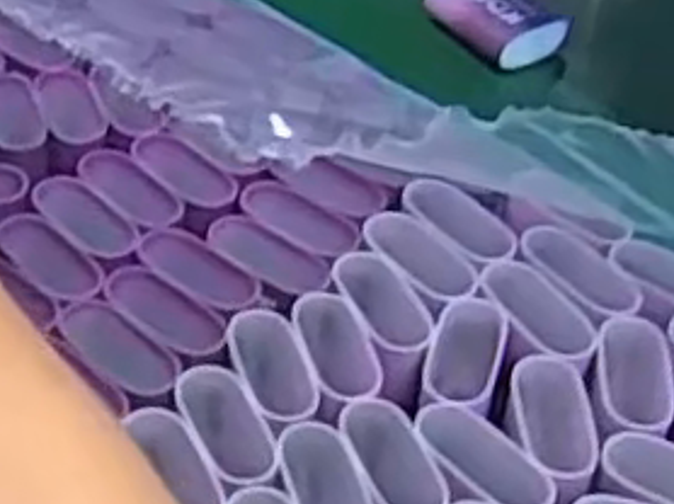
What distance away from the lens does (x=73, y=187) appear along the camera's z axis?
1.230ft

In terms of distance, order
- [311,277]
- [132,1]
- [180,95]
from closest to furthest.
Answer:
[311,277] → [180,95] → [132,1]

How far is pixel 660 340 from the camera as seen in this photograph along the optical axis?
13.92 inches

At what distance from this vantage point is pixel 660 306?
0.357 m

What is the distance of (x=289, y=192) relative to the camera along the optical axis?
1.249ft

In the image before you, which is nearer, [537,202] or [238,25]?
[537,202]

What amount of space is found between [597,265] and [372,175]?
6.1cm

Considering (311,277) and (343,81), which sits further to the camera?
(343,81)

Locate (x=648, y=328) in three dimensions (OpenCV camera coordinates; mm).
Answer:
(73, 18, 355)

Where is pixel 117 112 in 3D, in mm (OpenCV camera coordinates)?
(-60, -38, 396)

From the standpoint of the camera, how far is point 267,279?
35.8 centimetres

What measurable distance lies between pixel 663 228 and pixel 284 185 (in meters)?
0.095

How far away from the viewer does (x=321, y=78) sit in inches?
16.20

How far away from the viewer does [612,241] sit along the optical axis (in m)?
0.375

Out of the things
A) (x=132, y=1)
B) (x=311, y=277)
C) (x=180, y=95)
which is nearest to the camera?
(x=311, y=277)

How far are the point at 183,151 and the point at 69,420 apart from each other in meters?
0.181

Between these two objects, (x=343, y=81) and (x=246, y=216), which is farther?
(x=343, y=81)

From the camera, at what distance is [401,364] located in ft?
1.113

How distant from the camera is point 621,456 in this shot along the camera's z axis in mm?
326

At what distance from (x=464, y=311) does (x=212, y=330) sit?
61 millimetres

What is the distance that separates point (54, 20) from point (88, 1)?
0.015 metres

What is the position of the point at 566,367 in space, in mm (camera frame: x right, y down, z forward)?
(52, 26, 342)

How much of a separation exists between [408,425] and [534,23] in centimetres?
22.5
